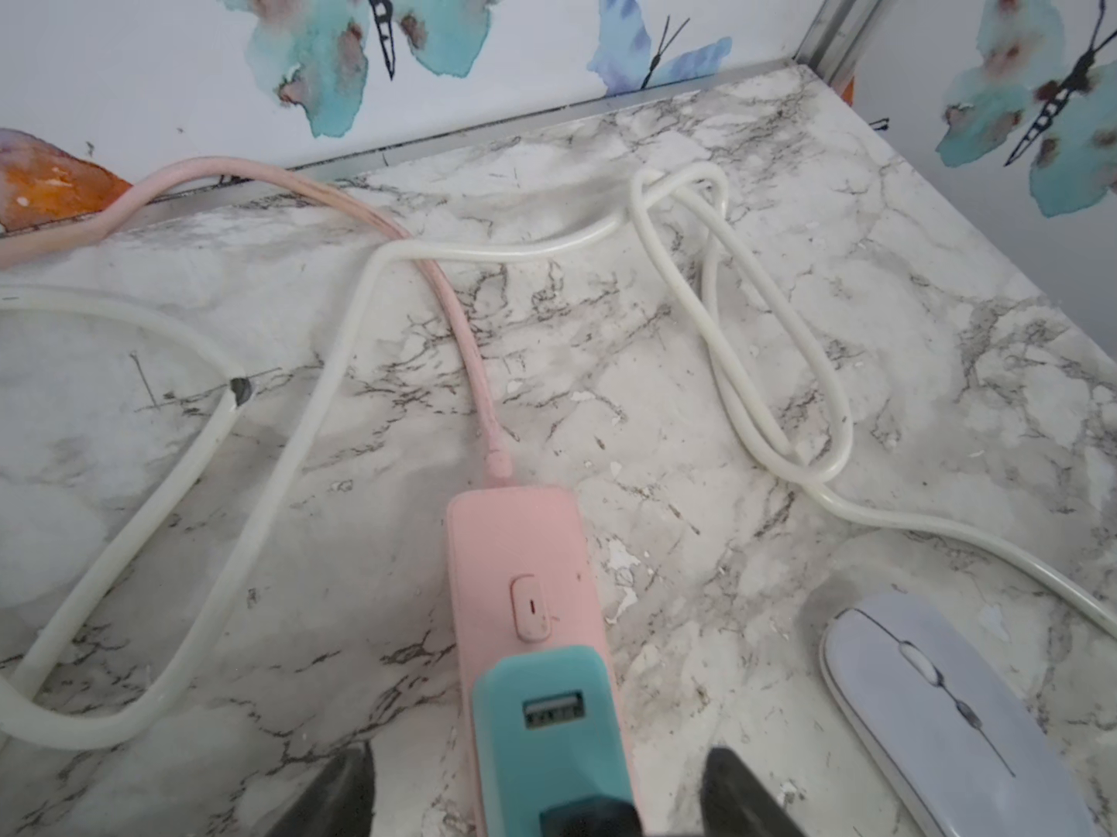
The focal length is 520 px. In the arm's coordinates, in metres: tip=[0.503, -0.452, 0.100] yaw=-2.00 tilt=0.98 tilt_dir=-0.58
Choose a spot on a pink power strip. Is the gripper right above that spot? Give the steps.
Pink power strip: at (516, 556)
Where the gripper would land: (475, 770)
Error right in the image ≈ 0.006 m
Error up in the image ≈ 0.053 m
Image right, in the arm's axes = (cos(yaw), sin(yaw)) = (cos(-2.00), sin(-2.00)) = (-0.416, -0.909)
Image up, in the arm's axes = (-sin(yaw), cos(yaw)) = (0.909, -0.416)
Move = error right · image right + error up · image up = 0.006 · (-0.416, -0.909) + 0.053 · (0.909, -0.416) = (0.046, -0.028) m
New position = tip + move = (0.503, -0.452) + (0.046, -0.028) = (0.549, -0.480) m
Distance to move = √(0.046² + (-0.028)²) = 0.054 m
Lined up (within 0.02 m)? 0.054 ≥ 0.02, so no
